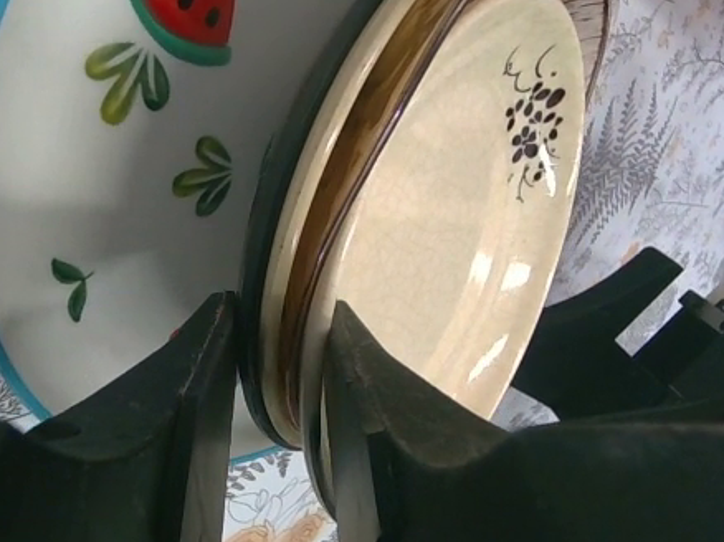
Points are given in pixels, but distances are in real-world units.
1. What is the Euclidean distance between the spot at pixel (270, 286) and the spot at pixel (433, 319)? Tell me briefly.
Somewhere around 10.6 cm.
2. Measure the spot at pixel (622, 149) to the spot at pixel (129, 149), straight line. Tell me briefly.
Roughly 30.7 cm.
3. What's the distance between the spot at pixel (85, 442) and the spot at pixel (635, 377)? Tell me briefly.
~31.9 cm
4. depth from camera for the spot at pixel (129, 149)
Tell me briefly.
14.5 cm or so.
